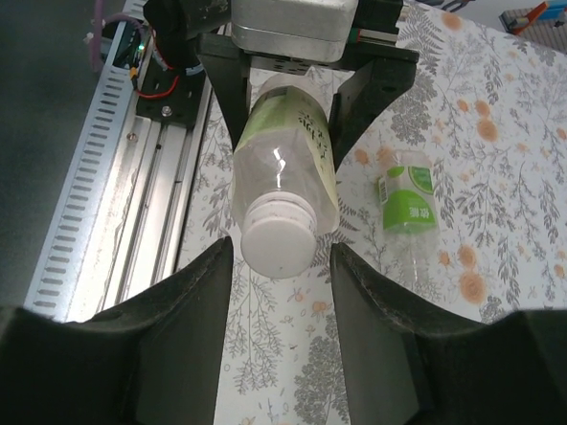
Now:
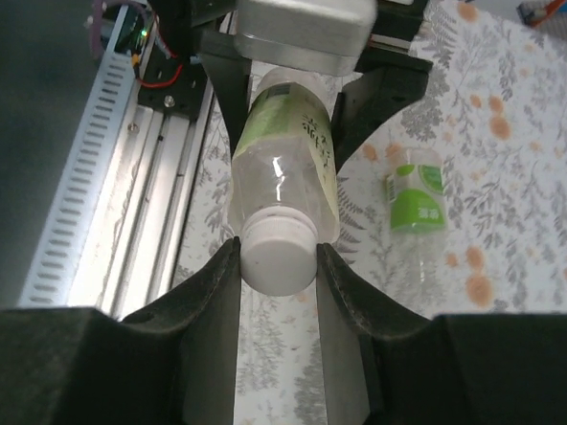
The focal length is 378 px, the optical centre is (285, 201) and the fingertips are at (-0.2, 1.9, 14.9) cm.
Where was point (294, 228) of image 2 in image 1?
[294, 211]
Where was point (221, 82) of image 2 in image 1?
[220, 81]
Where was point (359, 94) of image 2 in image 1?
[352, 90]
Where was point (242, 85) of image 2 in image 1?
[241, 86]
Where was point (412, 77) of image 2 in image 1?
[400, 66]
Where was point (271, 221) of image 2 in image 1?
[272, 205]
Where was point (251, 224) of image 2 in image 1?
[252, 209]
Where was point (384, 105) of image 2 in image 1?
[376, 97]
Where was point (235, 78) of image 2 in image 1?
[233, 78]
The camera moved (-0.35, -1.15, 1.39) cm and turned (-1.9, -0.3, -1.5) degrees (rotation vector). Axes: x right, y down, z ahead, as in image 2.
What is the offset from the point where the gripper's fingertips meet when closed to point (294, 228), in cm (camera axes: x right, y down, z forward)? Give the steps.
In image 1: (294, 211)
Lens distortion: small
Corrected for the turn = (294, 211) rotated by (1.9, 0.3, 1.5) degrees = (296, 199)
Parallax in y = 199 − 228 = -29 px
Pixels from centre = 199 − 201 = -2 px
Depth = (focal length × move down − pixels from centre × move ahead) ÷ parallax = (378 × (-1.15) − (-2) × 1.39) ÷ (-29) = (-434.7 − (-2.78)) ÷ (-29) = -431.92 ÷ (-29) = 14.9 cm
Right of the camera = (x − centre x) × depth ÷ focal length = (294 − 285) × 14.9 ÷ 378 = 0.4 cm
Down from the camera = (y − centre y) × depth ÷ focal length = (228 − 201) × 14.9 ÷ 378 = 1.1 cm
From the fingertips = (right, down, depth) − fingertips = (0.4, 1.1, 14.9) − (-0.2, 1.9, 14.9) = (0.6, -0.8, 0.0) cm
Would the fingertips close on that exact spot? maybe
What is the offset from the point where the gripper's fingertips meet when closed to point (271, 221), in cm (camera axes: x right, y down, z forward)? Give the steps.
In image 1: (272, 205)
Lens distortion: small
Corrected for the turn = (272, 205) rotated by (1.9, 0.3, 1.5) degrees = (274, 192)
Parallax in y = 192 − 221 = -29 px
Pixels from centre = 192 − 201 = -9 px
Depth = (focal length × move down − pixels from centre × move ahead) ÷ parallax = (378 × (-1.15) − (-9) × 1.39) ÷ (-29) = (-434.7 − (-12.51)) ÷ (-29) = -422.19 ÷ (-29) = 14.6 cm
Right of the camera = (x − centre x) × depth ÷ focal length = (271 − 285) × 14.6 ÷ 378 = -0.5 cm
Down from the camera = (y − centre y) × depth ÷ focal length = (221 − 201) × 14.6 ÷ 378 = 0.8 cm
From the fingertips = (right, down, depth) − fingertips = (-0.5, 0.8, 14.6) − (-0.2, 1.9, 14.9) = (-0.3, -1.1, -0.3) cm
Would the fingertips close on that exact spot? maybe
